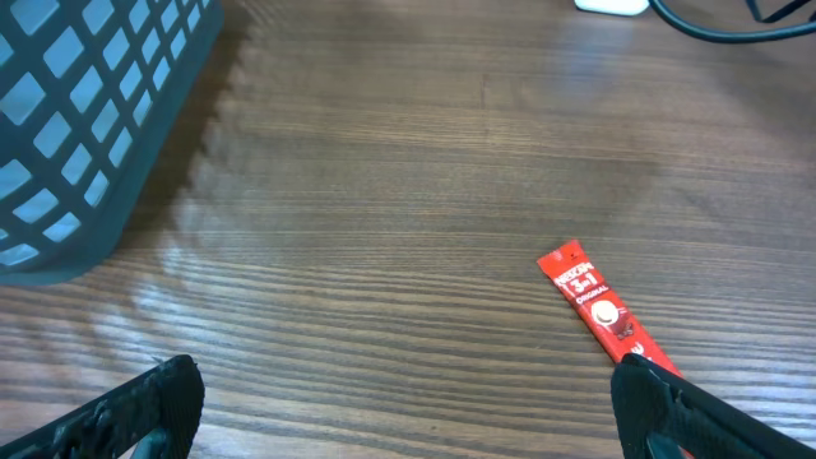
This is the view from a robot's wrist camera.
Q1. Please estimate the fingertips' distance from the small red packet at x=568, y=267.
A1. 8.8 inches

